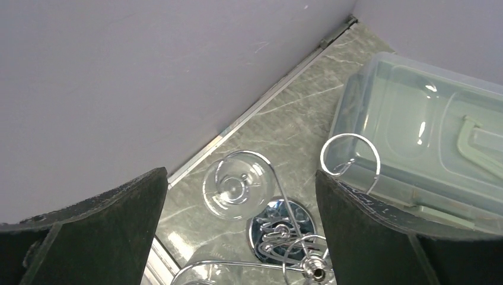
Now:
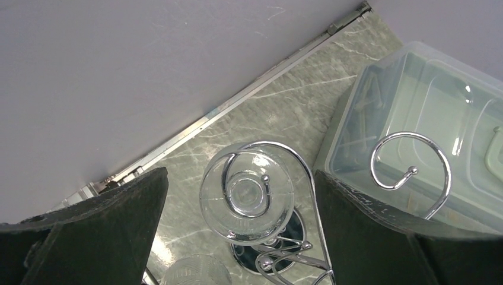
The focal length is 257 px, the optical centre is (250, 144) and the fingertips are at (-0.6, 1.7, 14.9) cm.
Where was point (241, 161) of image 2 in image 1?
[225, 167]
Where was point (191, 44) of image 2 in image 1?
[193, 83]
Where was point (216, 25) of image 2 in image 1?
[210, 67]
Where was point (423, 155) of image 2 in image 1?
[396, 147]
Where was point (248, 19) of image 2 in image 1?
[237, 56]
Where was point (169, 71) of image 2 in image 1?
[181, 105]
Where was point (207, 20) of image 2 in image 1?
[202, 65]
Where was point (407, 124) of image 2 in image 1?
[379, 122]
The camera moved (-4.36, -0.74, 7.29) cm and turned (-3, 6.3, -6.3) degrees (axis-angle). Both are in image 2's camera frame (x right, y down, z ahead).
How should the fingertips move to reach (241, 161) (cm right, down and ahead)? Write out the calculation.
Match in image 1: (225, 167)
Lens distortion: small
With the camera's turn undone = (225, 167) rotated by (3, -6.3, 6.3) degrees = (195, 149)
Parallax in x = 195 - 241 = -46 px
Pixels from centre = 195 - 250 = -55 px
Depth = (focal length * move right - pixels from centre * move ahead) / parallax = (257 * (-4.36) - (-55) * 7.29) / (-46) = (-1120.52 - (-400.95)) / (-46) = -719.57 / (-46) = 15.6 cm
Right of the camera = (x - centre x) * depth / focal length = (241 - 250) * 15.6 / 257 = -0.5 cm
Down from the camera = (y - centre y) * depth / focal length = (161 - 144) * 15.6 / 257 = 1.0 cm
Offset = (right, down, depth) - fingertips = (-0.5, 1.0, 15.6) - (-0.6, 1.7, 14.9) = (0.1, -0.7, 0.7) cm
Would the fingertips close on that exact spot? maybe
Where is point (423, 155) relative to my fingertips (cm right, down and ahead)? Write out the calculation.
Match in image 1: (396, 147)
Lens distortion: small
With the camera's turn undone = (396, 147) rotated by (3, -6.3, 6.3) degrees = (360, 147)
Parallax in x = 360 - 423 = -63 px
Pixels from centre = 360 - 250 = 110 px
Depth = (focal length * move right - pixels from centre * move ahead) / parallax = (257 * (-4.36) - 110 * 7.29) / (-63) = (-1120.52 - 801.9) / (-63) = -1922.42 / (-63) = 30.5 cm
Right of the camera ≈ 20.8 cm
Down from the camera ≈ 1.3 cm
Offset = (right, down, depth) - fingertips = (20.8, 1.3, 30.5) - (-0.6, 1.7, 14.9) = (21.4, -0.4, 15.6) cm
Would the fingertips close on that exact spot? no
